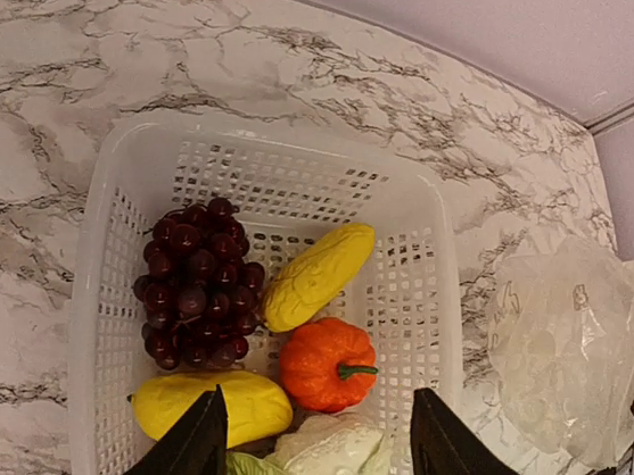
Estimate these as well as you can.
- Do I correct left or right to get aligned with the pale white-green vegetable at (x=346, y=443)?
- Right.
- Give me the side offset to the orange pumpkin, measured from the fingertips. A rough figure will do.
- 1 centimeter right.
- From the end effector's own viewpoint, up or down to point at the pale white-green vegetable at (x=346, y=443)?
- Down.
- Would the gripper still be short of the pale white-green vegetable at (x=346, y=443) after advancing 20 centimeters in the direction it points?
- No.
